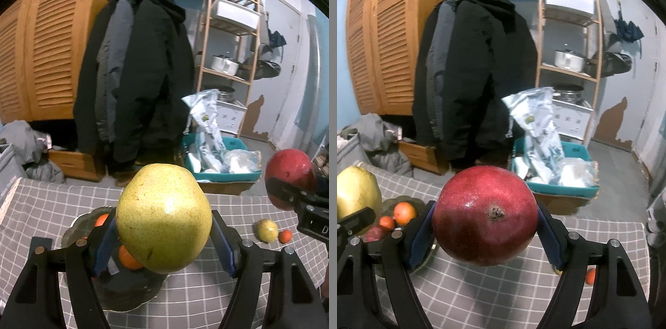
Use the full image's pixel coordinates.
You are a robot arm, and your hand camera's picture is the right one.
Question: Looking at this photo, is pixel (596, 117) farther from the camera than the dull red fruit located at (375, 233)? Answer yes or no.
Answer: Yes

Question: Give me the difference in range between pixel (587, 78) and pixel (597, 226), the first being farther.
Answer: 19.2 centimetres, approximately.

Question: Is pixel (545, 168) less than 30 centimetres away from where the picture was taken? Answer yes or no.
Answer: No

